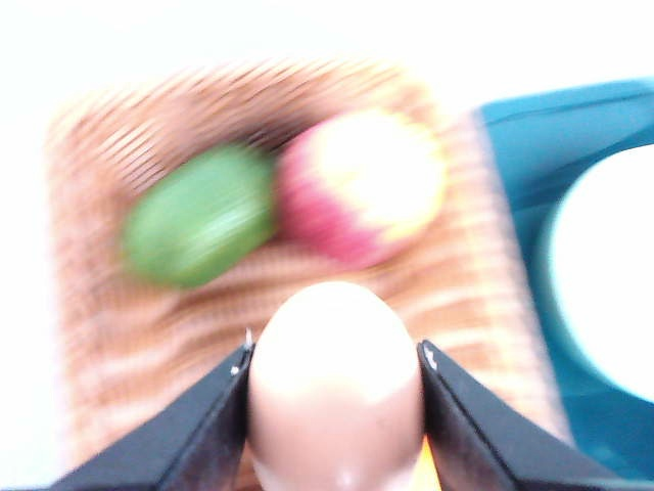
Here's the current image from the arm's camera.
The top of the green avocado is 6.6 cm above the table.
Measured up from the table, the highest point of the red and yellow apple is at 8.0 cm.
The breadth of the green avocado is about 5.4 cm.
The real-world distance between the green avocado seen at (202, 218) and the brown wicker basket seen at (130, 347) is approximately 7.5 cm.
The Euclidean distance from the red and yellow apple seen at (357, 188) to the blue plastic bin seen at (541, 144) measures 17.5 cm.
